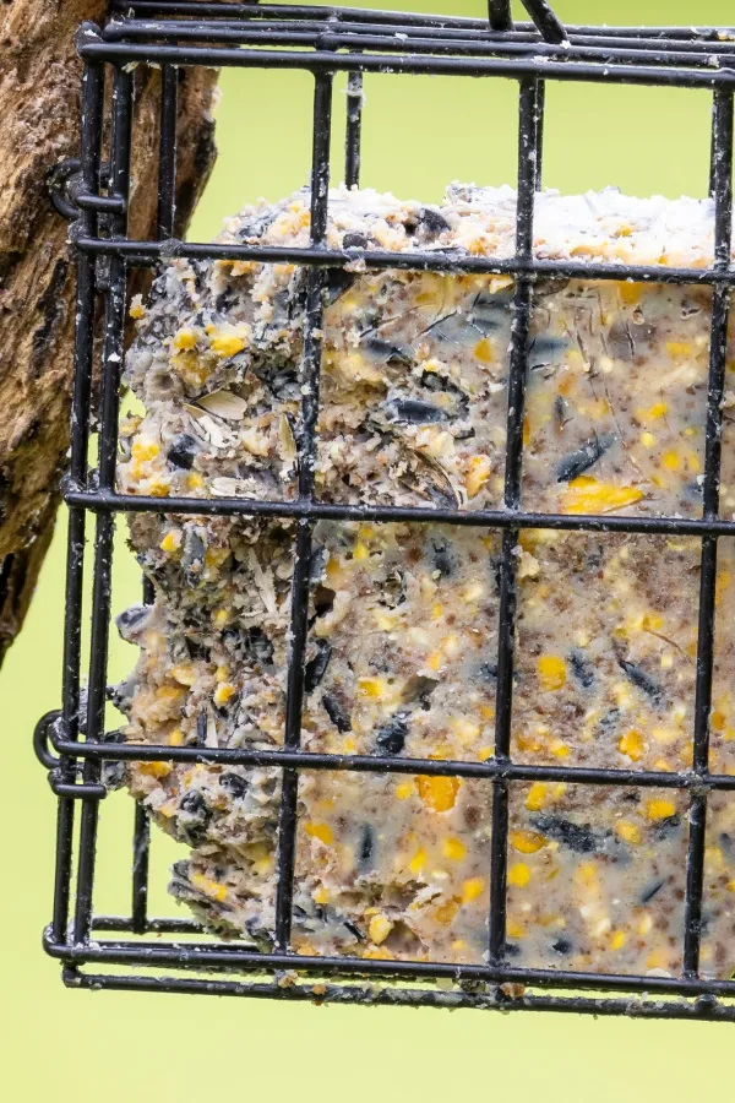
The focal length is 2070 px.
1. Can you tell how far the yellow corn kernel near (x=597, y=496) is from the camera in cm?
About 27.8 cm.
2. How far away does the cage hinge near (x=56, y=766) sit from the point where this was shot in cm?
About 29.6 cm.
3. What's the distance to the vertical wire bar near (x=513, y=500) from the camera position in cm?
About 27.2 cm.
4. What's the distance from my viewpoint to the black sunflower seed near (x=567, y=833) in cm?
About 28.5 cm.
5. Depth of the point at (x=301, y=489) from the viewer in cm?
About 27.4 cm.
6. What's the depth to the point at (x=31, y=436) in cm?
About 31.2 cm.
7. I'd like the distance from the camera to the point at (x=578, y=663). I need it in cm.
About 28.2 cm.
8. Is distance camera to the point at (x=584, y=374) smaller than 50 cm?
Yes.
